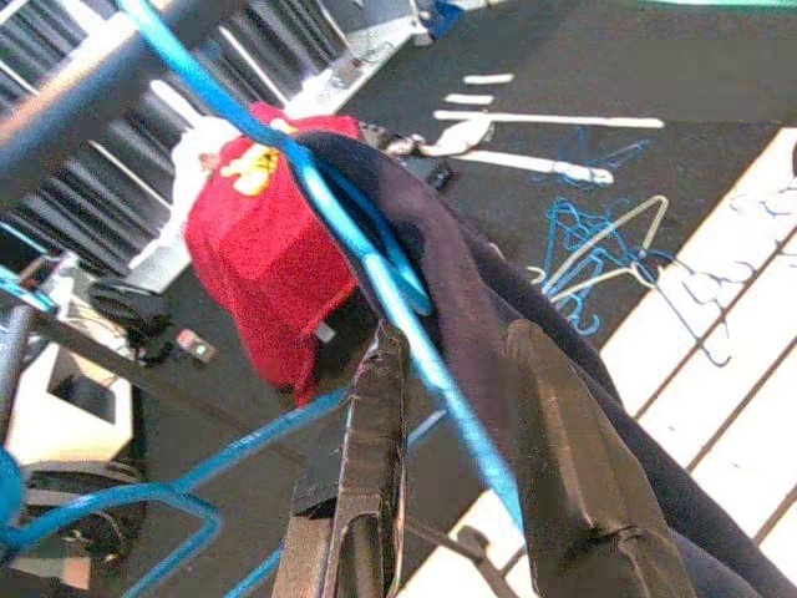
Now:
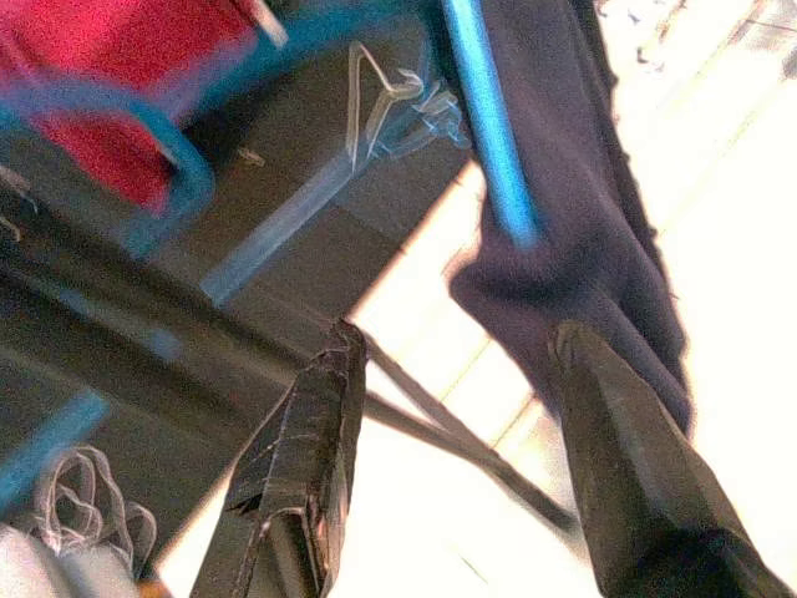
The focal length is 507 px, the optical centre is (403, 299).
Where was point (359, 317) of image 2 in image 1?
[473, 512]
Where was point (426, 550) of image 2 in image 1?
out of view
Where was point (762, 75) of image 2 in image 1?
out of view
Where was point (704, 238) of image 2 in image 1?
out of view
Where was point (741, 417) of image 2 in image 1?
out of view
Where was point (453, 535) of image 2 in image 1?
out of view
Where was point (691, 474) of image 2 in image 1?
on the gripper
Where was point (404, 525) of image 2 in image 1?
out of view
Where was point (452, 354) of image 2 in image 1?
hidden
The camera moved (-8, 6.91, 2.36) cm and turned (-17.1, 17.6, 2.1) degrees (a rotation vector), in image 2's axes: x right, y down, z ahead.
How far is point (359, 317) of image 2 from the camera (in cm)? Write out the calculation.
In image 1: (473, 512)
Lens distortion: small
Without the rotation = (473, 512) rotated by (17.1, -17.6, -2.1) degrees = (320, 349)
Shift in x = 320 - 359 = -39 px
Pixels from centre = 320 - 403 = -83 px
Depth = (focal length * move right - pixels from centre * move ahead) / shift = (507 * (-8) - (-83) * 2.36) / (-39) = (-4056 - (-195.88)) / (-39) = -3860.12 / (-39) = 99.0 cm
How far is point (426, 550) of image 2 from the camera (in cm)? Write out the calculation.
In image 1: out of view, so can't triangulate
Depth by eye: about 83.6 cm
